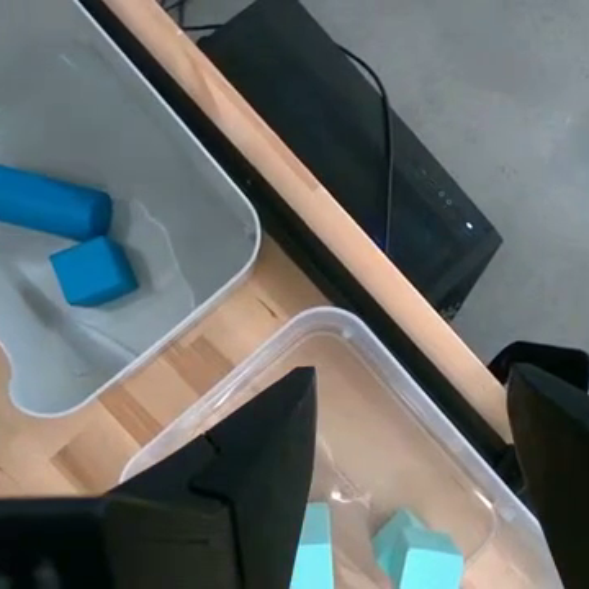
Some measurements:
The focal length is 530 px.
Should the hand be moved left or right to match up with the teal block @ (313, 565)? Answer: Left
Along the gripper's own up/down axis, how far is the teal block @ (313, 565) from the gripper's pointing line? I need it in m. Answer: Down: 0.160 m
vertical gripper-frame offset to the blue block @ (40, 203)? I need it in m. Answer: Up: 0.002 m
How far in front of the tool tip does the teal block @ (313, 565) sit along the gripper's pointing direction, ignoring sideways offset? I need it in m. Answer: 0.101 m
